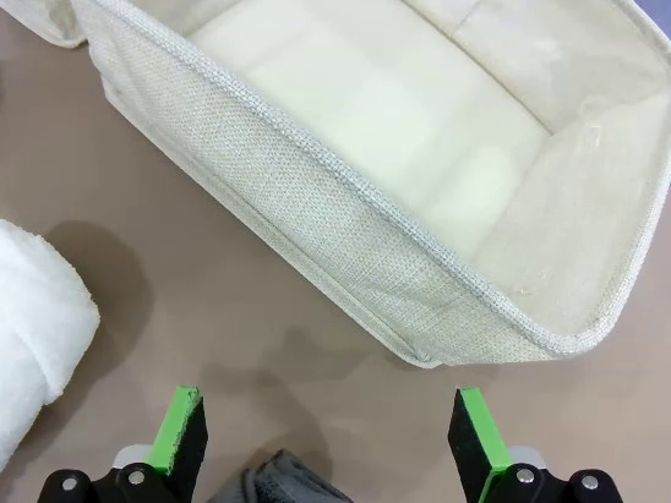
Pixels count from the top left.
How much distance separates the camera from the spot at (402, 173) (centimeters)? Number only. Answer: 26.5
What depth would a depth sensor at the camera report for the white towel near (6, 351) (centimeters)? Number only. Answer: 15.0
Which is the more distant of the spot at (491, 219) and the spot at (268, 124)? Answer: spot at (491, 219)
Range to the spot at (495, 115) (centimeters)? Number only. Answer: 28.6
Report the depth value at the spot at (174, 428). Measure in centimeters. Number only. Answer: 10.6
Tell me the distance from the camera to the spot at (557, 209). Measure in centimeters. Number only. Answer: 21.6
